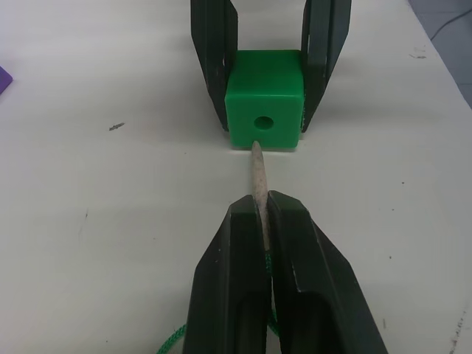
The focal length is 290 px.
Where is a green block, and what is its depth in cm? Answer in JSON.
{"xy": [264, 91], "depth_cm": 10.5}
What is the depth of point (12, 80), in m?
0.17
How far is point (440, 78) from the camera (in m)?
0.14
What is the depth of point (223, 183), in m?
0.12
